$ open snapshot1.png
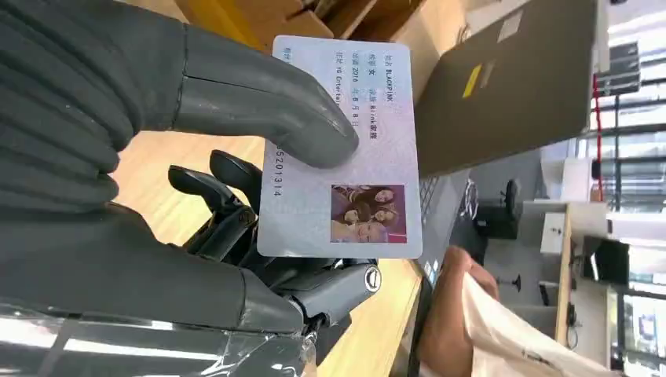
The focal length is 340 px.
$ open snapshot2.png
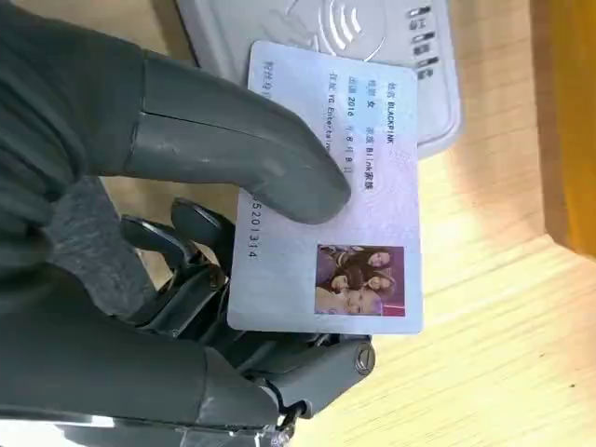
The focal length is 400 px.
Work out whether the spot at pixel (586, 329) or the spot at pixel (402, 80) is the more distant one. the spot at pixel (586, 329)
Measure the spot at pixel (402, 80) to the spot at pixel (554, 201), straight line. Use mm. roughly 107 millimeters
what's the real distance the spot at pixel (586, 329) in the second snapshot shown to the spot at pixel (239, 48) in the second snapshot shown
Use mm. roughly 246 millimeters
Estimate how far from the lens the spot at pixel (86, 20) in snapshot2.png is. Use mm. roughly 152 millimeters
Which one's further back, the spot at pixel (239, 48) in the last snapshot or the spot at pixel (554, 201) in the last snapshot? the spot at pixel (554, 201) in the last snapshot
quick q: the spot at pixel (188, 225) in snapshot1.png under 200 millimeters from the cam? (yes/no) no
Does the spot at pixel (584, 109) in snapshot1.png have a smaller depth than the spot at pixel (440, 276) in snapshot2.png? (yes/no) no
